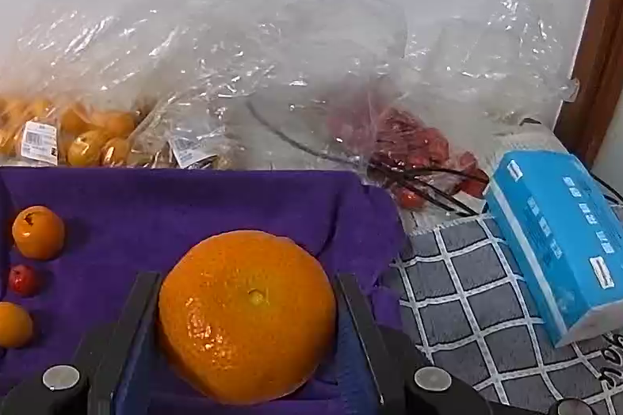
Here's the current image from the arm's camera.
(1) To touch the small orange near [244, 303], would the camera have to travel farther than the blue tissue pack near [587, 279] is from it?
Solution: no
(2) Suppose a caption reads 'the red fruit near [24, 279] appears on the right side of the blue tissue pack near [587, 279]'. Is the caption correct?
Solution: no
(3) Suppose the small orange near [244, 303] and the red fruit near [24, 279] were aligned directly in front of the lens, one behind the other. Which would be hidden, the red fruit near [24, 279] or the small orange near [244, 303]?
Solution: the red fruit
(4) If someone meant to list the red fruit near [24, 279] and the blue tissue pack near [587, 279] from right to left but mistakenly went left to right, which would they name first, the blue tissue pack near [587, 279] or the red fruit near [24, 279]?
Solution: the red fruit
